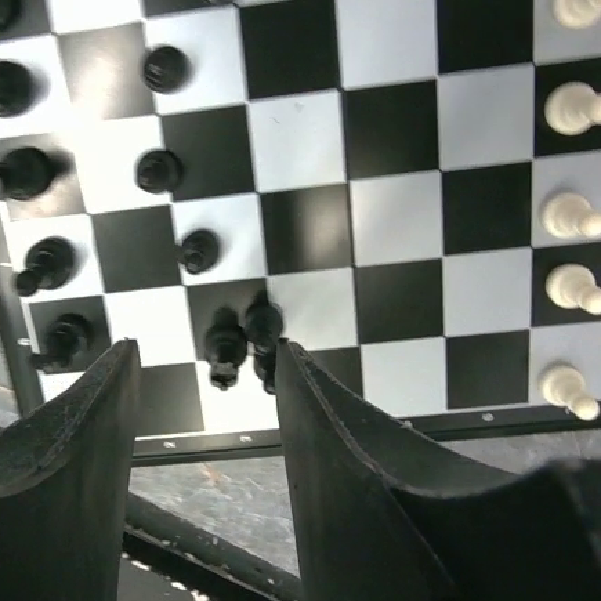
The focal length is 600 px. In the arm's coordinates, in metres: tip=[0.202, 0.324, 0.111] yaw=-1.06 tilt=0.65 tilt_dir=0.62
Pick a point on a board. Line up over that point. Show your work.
Board: at (384, 216)
Going straight down, the gripper lands at: (225, 283)
Error right in the picture: about 0.058 m
Error up in the picture: about 0.026 m
Picture right, in the arm's axes = (cos(yaw), sin(yaw)) = (cos(-1.06), sin(-1.06)) = (0.489, -0.872)
Picture up, in the arm's axes = (-sin(yaw), cos(yaw)) = (0.872, 0.489)
Move = error right * picture right + error up * picture up = 0.058 * (0.489, -0.872) + 0.026 * (0.872, 0.489) = (0.051, -0.038) m
New position = tip + move = (0.202, 0.324) + (0.051, -0.038) = (0.253, 0.286) m
Length of the move = sqrt(0.051^2 + (-0.038)^2) = 0.064 m
Lined up already (within 0.02 m)? 0.064 >= 0.02, so no
